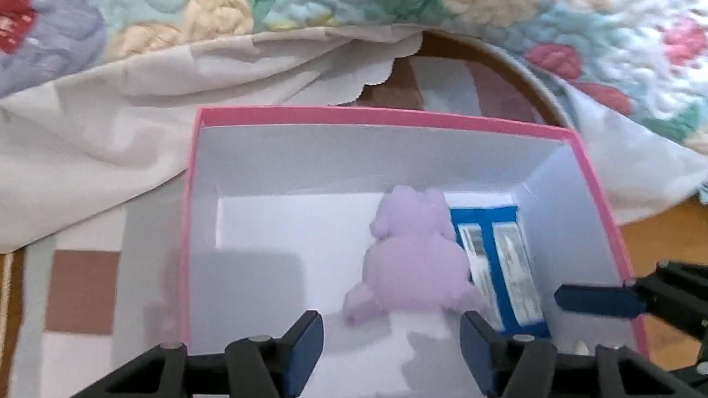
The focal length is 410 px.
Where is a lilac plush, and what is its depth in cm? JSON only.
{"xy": [415, 268], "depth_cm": 28.7}
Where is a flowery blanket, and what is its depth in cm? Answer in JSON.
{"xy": [675, 6], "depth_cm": 18.4}
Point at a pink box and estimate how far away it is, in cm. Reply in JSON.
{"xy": [285, 187], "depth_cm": 31.0}
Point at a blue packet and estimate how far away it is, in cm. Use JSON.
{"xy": [490, 236], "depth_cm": 33.8}
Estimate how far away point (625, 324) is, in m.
0.248
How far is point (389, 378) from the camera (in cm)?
28.1
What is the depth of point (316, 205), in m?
0.325
